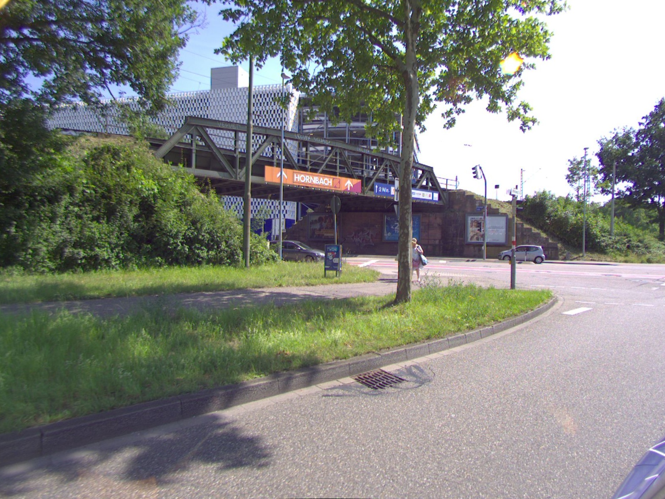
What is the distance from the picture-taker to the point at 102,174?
57.7 ft

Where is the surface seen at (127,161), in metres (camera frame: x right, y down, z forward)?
(-8.45, -3.51, 16.93)

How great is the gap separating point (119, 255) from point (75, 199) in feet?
9.92

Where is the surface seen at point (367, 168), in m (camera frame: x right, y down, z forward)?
(2.96, -6.54, 34.56)

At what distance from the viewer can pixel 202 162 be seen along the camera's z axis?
2663 cm

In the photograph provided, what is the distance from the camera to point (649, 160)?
59.5m

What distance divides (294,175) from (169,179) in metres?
14.6

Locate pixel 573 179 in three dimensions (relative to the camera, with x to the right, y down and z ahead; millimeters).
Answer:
(29252, -8110, 50005)

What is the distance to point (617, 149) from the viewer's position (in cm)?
5813

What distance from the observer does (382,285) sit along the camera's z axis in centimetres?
1332

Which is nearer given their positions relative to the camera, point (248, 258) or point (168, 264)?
point (168, 264)

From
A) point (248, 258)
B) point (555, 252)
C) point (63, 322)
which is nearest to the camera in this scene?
point (63, 322)

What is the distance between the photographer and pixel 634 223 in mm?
49761

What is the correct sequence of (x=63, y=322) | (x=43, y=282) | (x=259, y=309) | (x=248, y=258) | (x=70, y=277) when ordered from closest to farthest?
(x=63, y=322) → (x=259, y=309) → (x=43, y=282) → (x=70, y=277) → (x=248, y=258)

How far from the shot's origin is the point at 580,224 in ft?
134

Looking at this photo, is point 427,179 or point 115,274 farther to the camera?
point 427,179

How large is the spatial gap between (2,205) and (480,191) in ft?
131

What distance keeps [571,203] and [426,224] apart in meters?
14.4

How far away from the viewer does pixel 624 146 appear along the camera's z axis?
58222mm

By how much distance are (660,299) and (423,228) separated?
29.9 m

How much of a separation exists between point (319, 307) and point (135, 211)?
10.5m

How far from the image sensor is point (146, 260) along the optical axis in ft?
47.9

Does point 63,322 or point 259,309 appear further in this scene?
point 259,309
